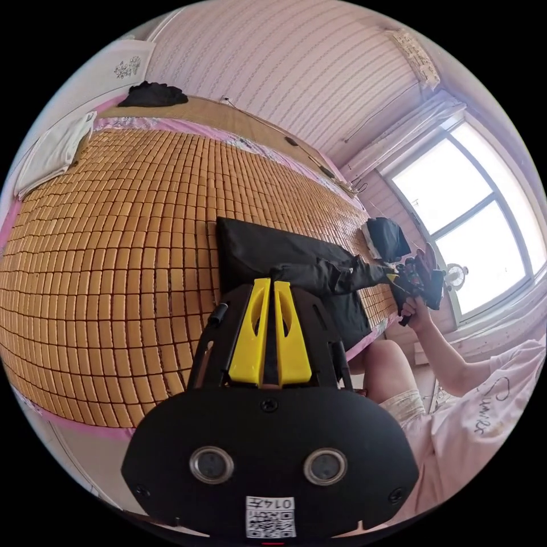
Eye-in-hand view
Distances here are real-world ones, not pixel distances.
Input: Calculate the distance from the spot at (380, 366) to the spot at (284, 343). Reply in plain English.
Output: About 594 millimetres.
Input: Calculate the distance from the spot at (171, 291) to the spot at (331, 246). Reply in plain English.
Output: About 543 millimetres.
Input: Calculate the distance from the spot at (245, 249) to the spot at (255, 205). Reply in plain English.
Output: About 191 millimetres.
Input: Depth comparison between the spot at (284, 343) and the spot at (245, 249): which is farther? Reply in plain English.
Output: Looks like the spot at (245, 249).
Input: Depth ordering question: the spot at (316, 362) in front of the spot at (171, 291) relative to the camera? Write 1 for yes and 0 for no.
Output: 1
Input: distance from camera to the spot at (255, 205)? Reply in plain English.
Output: Around 448 millimetres.
